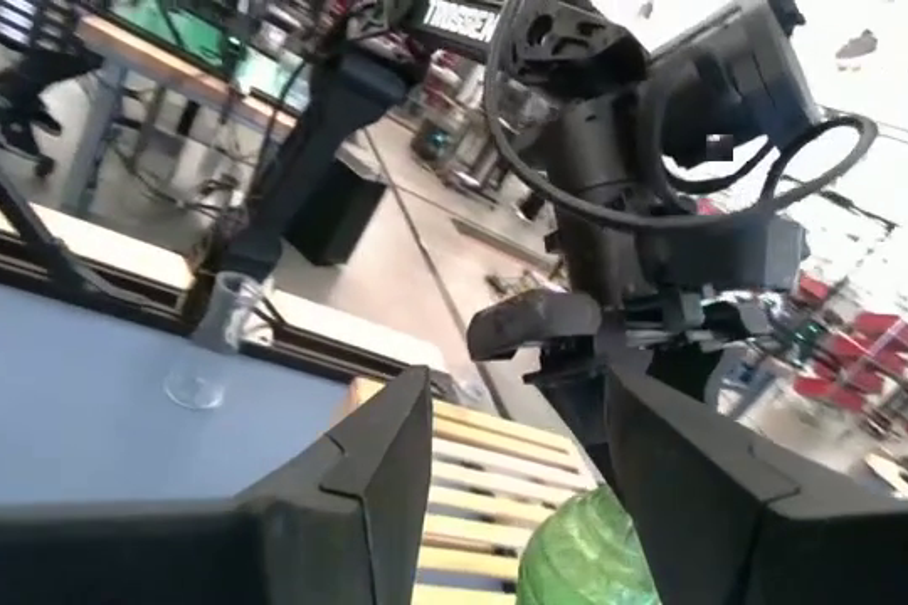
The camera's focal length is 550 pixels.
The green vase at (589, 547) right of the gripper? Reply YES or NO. YES
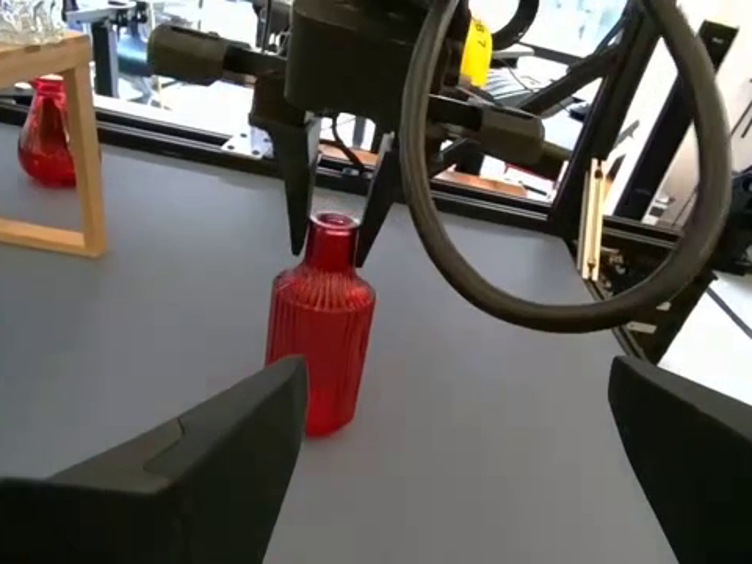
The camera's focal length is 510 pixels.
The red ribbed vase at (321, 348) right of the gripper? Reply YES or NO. NO
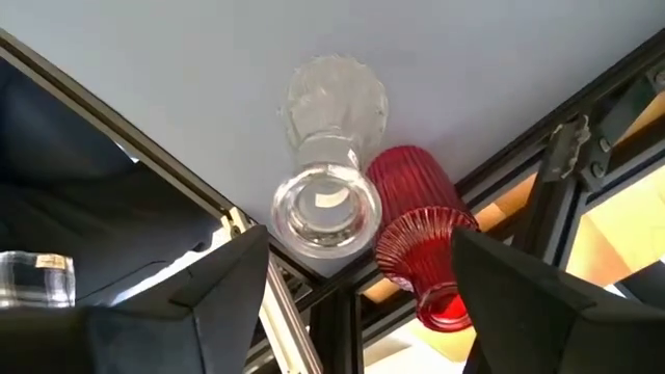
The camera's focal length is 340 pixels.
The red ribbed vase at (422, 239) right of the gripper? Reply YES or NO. YES
